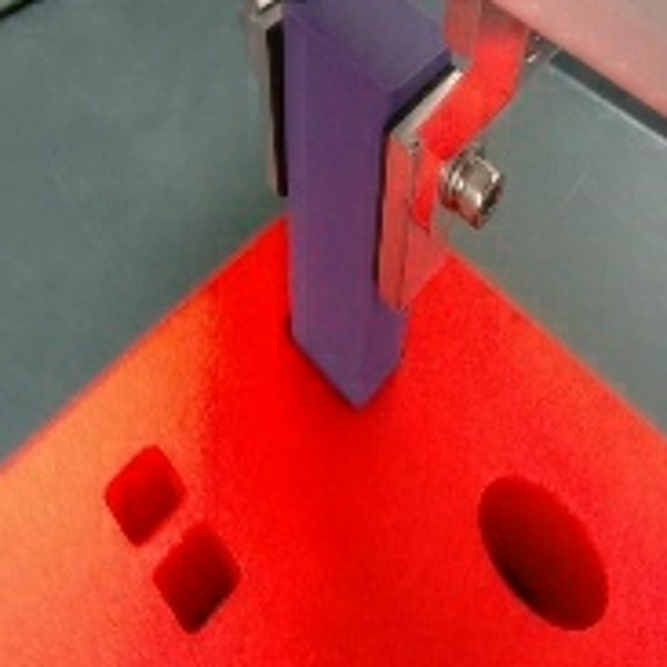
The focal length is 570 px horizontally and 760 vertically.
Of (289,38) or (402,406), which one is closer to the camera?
(289,38)

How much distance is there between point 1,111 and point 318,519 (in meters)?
0.275

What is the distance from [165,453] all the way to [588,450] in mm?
126

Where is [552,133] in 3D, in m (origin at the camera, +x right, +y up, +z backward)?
(0.119, 0.082, -0.309)

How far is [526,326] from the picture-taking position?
19.0 centimetres

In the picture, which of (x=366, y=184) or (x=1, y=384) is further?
(x=1, y=384)

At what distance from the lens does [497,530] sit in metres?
0.182

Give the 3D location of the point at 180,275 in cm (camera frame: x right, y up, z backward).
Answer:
(-7.1, 2.0, -26.4)

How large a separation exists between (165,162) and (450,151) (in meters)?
0.214

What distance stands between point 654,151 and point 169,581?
11.36 inches

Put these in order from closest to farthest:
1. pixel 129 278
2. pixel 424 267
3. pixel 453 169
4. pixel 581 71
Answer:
pixel 453 169, pixel 424 267, pixel 129 278, pixel 581 71

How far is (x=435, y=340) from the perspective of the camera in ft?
0.614

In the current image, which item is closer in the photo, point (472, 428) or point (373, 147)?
point (373, 147)

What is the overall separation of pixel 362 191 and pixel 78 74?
26.3cm

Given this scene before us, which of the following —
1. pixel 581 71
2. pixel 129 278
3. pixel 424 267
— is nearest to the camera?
pixel 424 267

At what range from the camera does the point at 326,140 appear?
0.142 m

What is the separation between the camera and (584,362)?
9.62 inches

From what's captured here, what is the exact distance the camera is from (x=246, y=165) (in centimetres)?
29.6

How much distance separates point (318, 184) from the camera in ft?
0.498

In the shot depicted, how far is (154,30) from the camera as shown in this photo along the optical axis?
0.350 m

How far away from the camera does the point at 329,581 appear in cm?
15.3

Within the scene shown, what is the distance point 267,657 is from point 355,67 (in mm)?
110

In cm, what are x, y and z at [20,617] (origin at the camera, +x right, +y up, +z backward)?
(-8.2, -5.6, -14.7)
